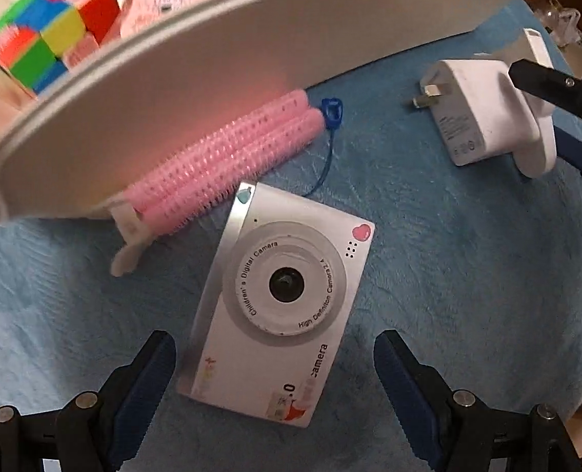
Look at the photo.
Q: Guess how far the point at 370,269 is from the lens.
A. 7 cm B. 14 cm C. 3 cm
A: B.
Q: Find the distance between the point at 454,395 and the camera.
A. 7 cm B. 2 cm C. 4 cm D. 1 cm
A: A.
Q: Is the point at 461,322 less than 10 cm away from where the picture was taken?
A. Yes B. No
A: B.
Q: Give me the depth of the point at 433,75.
A. 7 cm B. 24 cm C. 13 cm
A: C.
